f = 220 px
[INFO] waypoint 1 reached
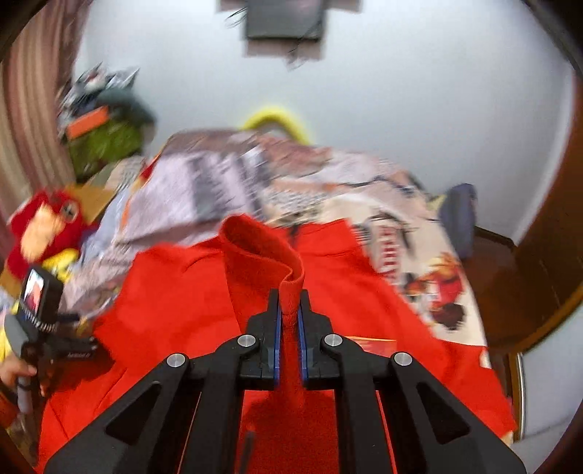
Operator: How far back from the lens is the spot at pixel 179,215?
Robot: Maybe 0.399 m.
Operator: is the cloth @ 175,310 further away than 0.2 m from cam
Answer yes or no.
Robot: Yes
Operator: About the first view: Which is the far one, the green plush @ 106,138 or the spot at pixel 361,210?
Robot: the green plush @ 106,138
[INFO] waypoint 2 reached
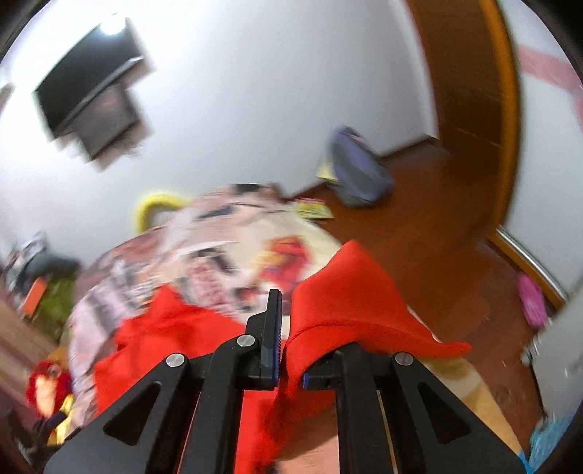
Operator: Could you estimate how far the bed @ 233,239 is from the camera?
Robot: Close to 0.493 m.
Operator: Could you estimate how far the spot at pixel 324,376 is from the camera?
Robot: Roughly 0.065 m from the viewpoint.
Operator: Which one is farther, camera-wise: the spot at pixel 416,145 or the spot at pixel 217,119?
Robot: The spot at pixel 416,145, by depth.
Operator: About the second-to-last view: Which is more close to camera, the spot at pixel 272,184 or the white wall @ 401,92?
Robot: The spot at pixel 272,184.
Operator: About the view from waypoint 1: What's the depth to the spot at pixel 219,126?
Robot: Somewhere near 1.217 m.
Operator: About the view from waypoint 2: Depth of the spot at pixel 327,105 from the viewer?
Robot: It's 1.189 m away.
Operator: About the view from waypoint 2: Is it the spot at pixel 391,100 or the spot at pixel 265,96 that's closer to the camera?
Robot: The nearer one is the spot at pixel 265,96.
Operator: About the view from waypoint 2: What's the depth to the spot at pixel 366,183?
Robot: The camera is 1.156 m from the spot at pixel 366,183.
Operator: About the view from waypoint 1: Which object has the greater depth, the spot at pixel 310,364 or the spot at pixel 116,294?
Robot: Farther: the spot at pixel 116,294
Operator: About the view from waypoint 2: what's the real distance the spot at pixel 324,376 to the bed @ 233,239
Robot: Looks like 0.449 m.
